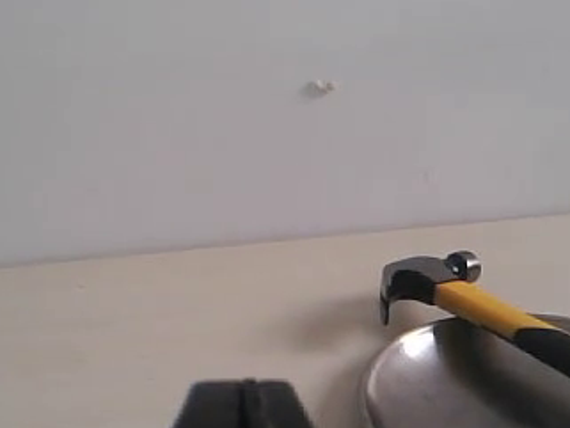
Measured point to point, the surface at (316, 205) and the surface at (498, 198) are 0.15 m apart.
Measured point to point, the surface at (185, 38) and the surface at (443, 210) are 0.26 m apart.
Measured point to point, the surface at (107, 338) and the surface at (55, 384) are 0.06 m apart.
